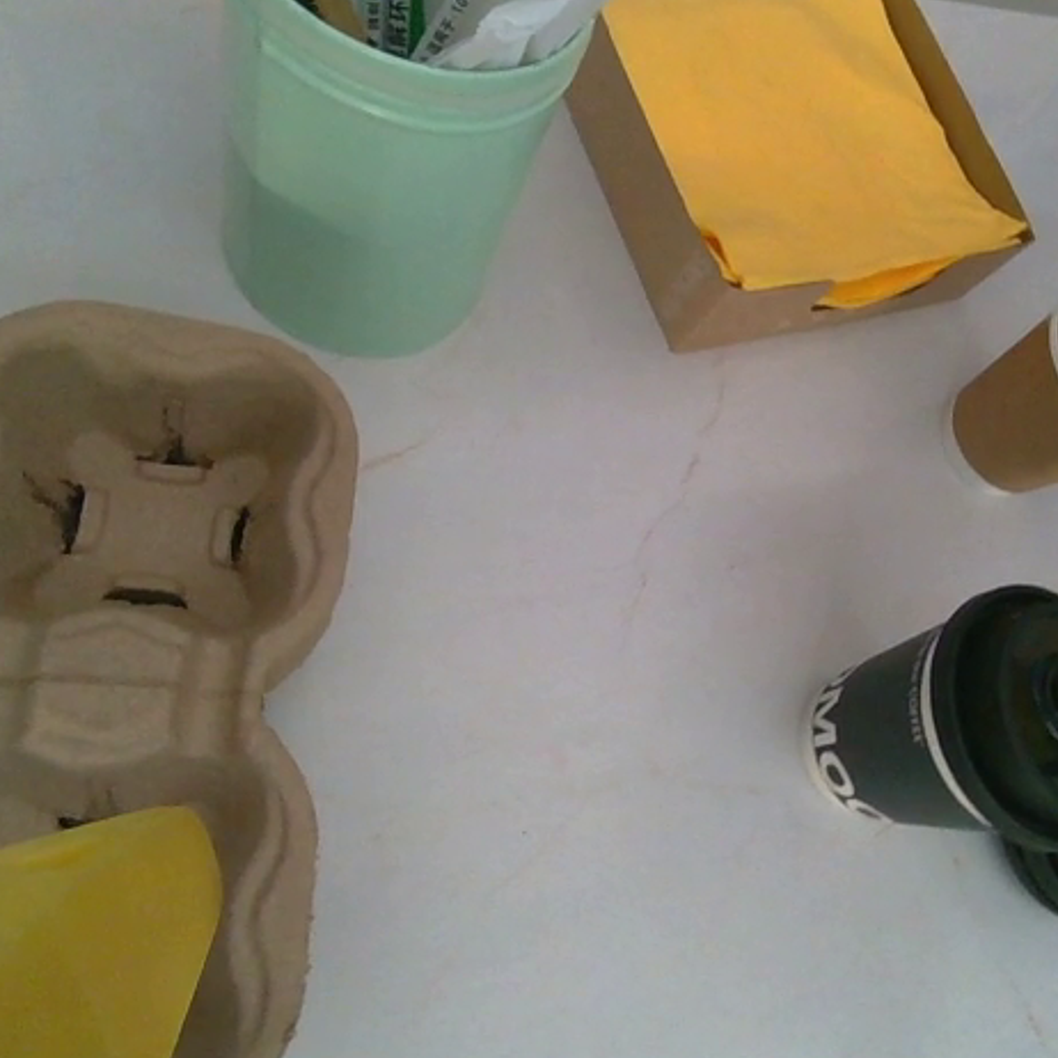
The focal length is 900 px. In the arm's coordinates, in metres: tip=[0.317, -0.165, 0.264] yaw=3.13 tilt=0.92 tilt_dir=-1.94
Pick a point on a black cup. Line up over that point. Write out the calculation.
Black cup: at (1008, 720)
Where the gripper would land: (359, 881)
Gap right in the image ≈ 0.177 m
Gap up in the image ≈ 0.044 m
Image right, in the arm's axes = (cos(yaw), sin(yaw)) = (cos(3.13), sin(3.13)) = (-1.000, 0.012)
Image up, in the arm's axes = (-sin(yaw), cos(yaw)) = (-0.012, -1.000)
Move = gap right · image right + gap up · image up = 0.177 · (-1.000, 0.012) + 0.044 · (-0.012, -1.000) = (-0.178, -0.042) m
Target = tip + move = (0.317, -0.165) + (-0.178, -0.042) = (0.139, -0.207) m
Length of the move = √((-0.178)² + (-0.042)²) = 0.183 m
Lined up already (within 0.02 m)? 0.183 ≥ 0.02, so no
